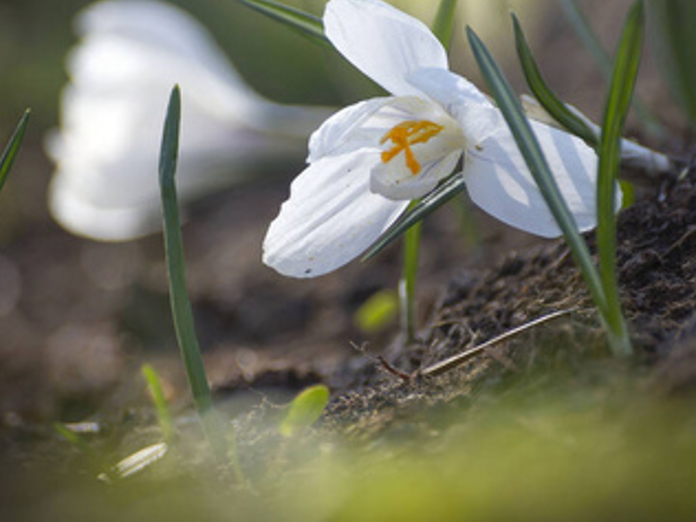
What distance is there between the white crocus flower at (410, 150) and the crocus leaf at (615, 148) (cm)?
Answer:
4.0 cm
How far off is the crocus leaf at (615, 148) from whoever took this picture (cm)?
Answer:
20.3 cm
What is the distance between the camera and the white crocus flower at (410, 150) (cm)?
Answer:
22.1 cm
